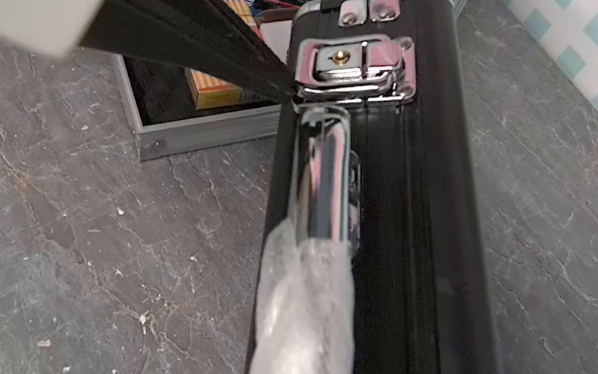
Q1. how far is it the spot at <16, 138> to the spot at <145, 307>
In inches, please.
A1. It's about 5.8 in.

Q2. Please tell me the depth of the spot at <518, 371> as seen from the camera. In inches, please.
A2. 14.0 in.

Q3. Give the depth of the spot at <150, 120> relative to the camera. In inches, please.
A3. I'd say 14.6 in.

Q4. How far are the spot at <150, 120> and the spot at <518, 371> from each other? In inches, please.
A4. About 12.2 in, straight-line.

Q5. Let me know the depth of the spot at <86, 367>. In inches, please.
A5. 11.1 in.

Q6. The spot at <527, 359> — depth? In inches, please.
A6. Looks like 14.3 in.

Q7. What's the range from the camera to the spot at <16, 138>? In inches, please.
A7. It's 13.5 in away.

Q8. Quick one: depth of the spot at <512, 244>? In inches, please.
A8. Somewhere near 16.2 in.

